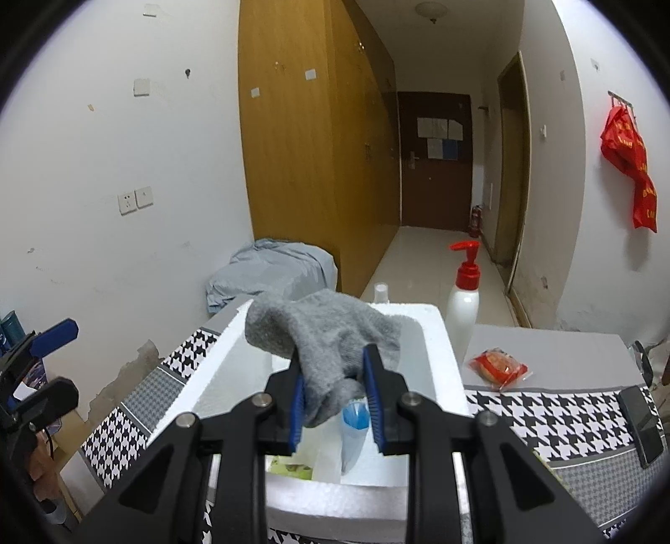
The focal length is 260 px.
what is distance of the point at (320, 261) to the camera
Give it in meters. 1.36
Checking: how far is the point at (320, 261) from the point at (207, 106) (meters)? 1.09
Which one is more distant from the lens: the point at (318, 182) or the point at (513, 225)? point at (513, 225)
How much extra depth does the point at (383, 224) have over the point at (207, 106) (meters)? 1.57
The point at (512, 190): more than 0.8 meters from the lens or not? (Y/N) Y.
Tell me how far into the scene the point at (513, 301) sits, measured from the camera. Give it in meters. 1.68
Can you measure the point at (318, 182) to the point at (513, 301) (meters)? 1.69
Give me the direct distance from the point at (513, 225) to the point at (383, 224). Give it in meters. 1.40
